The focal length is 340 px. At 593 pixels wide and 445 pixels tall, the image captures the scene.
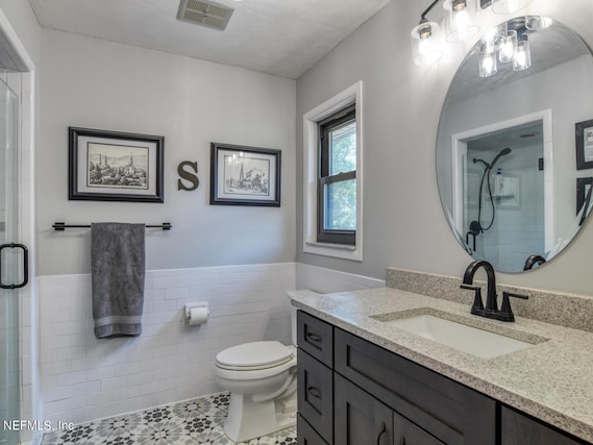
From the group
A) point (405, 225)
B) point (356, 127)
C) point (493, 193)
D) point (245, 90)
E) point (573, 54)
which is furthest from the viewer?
point (245, 90)

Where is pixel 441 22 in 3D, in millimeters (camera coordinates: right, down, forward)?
(649, -897, 1529)

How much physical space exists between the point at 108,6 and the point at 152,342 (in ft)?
6.71

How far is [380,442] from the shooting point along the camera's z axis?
1.02 meters

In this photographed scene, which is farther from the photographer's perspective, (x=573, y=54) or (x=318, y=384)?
(x=318, y=384)

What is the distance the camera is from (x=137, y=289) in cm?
218

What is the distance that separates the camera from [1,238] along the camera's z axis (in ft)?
5.65

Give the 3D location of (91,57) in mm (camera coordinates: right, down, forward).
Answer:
(-1306, -1048, 2168)

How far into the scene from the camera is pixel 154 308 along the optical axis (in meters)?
2.32

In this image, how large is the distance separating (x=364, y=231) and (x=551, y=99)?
3.56ft

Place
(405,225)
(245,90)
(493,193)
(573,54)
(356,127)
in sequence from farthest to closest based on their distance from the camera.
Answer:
(245,90)
(356,127)
(405,225)
(493,193)
(573,54)

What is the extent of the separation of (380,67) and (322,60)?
69 cm

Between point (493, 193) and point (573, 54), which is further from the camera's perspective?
point (493, 193)

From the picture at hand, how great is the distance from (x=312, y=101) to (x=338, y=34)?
1.71 ft

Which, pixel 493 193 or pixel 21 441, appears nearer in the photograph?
pixel 493 193

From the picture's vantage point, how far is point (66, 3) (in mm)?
1844

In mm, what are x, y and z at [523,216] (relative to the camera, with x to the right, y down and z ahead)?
(810, -22, 1217)

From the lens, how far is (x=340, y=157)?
97.3 inches

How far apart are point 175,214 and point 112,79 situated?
0.96 m

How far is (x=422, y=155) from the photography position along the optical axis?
1.63 meters

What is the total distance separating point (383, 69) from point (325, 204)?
3.45 ft

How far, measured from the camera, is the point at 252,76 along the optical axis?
8.69 feet

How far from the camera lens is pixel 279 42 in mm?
2240
